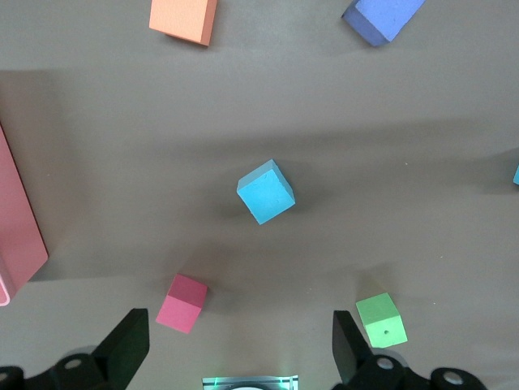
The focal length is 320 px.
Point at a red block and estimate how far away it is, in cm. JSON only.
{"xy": [181, 309], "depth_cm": 50.0}
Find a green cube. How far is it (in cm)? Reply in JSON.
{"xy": [381, 317], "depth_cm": 51.5}
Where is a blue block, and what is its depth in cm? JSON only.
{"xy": [263, 190], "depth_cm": 42.5}
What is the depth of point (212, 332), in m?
0.590
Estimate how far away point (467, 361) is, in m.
0.621
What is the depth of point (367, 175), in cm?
48.3
